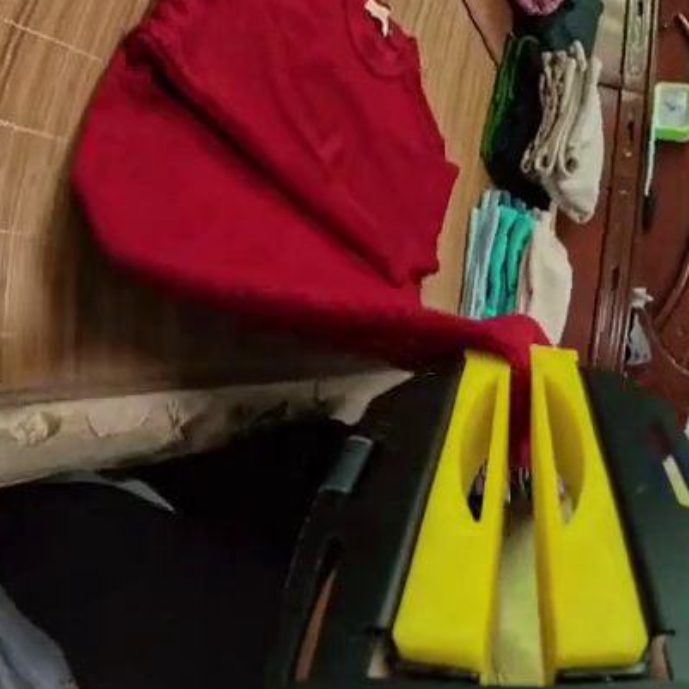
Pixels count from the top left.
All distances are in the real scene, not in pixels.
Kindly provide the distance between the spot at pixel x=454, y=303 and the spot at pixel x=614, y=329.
Looks like 53.7 centimeters.
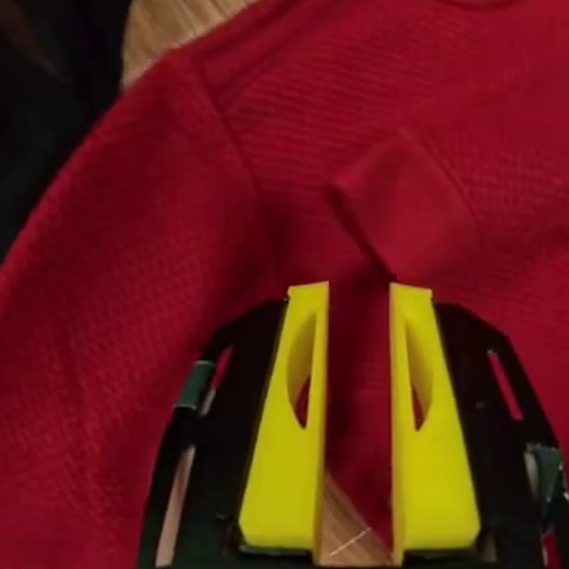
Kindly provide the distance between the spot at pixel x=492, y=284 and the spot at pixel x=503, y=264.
Looks like 1.6 centimeters.
